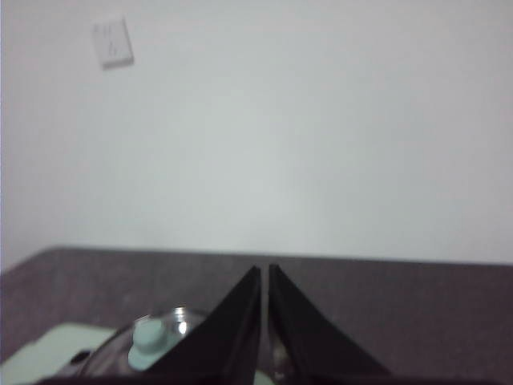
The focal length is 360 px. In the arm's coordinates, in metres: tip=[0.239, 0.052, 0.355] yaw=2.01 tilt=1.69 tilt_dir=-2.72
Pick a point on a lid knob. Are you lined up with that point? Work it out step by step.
Lid knob: at (148, 341)
Going straight down, the gripper lands: below the picture
Gap right in the picture: about -0.129 m
Gap up in the picture: about 0.180 m
Picture right, in the arm's axes = (cos(yaw), sin(yaw)) = (cos(2.01), sin(2.01)) = (-0.425, 0.905)
Picture up, in the arm's axes = (-sin(yaw), cos(yaw)) = (-0.905, -0.425)
Move = gap right * picture right + gap up * picture up = -0.129 * (-0.425, 0.905) + 0.180 * (-0.905, -0.425) = (-0.108, -0.193) m
Goal = tip + move = (0.239, 0.052) + (-0.108, -0.193) = (0.131, -0.141) m
Length of the move = sqrt((-0.108)^2 + (-0.193)^2) = 0.221 m
Lined up (within 0.02 m)? 0.221 >= 0.02, so no
